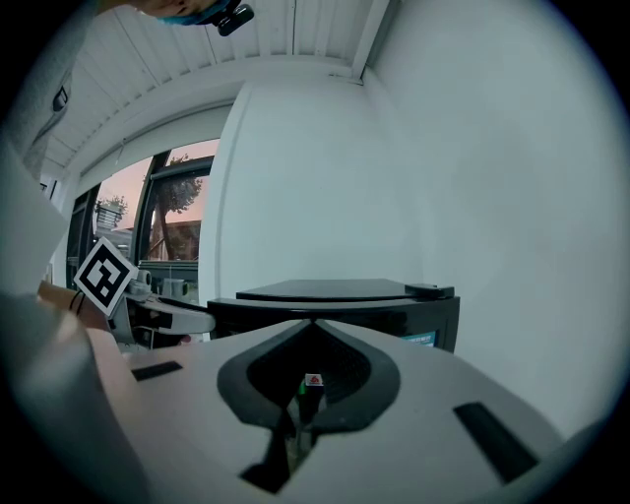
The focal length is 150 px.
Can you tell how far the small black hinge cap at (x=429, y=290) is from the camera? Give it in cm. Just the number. 18.0
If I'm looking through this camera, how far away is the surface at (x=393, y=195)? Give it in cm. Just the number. 71.0
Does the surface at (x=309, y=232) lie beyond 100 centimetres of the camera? nope
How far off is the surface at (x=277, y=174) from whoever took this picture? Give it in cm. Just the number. 68.6
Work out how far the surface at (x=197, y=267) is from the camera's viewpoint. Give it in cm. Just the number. 82.1
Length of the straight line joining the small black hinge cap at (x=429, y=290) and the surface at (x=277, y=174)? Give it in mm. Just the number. 757
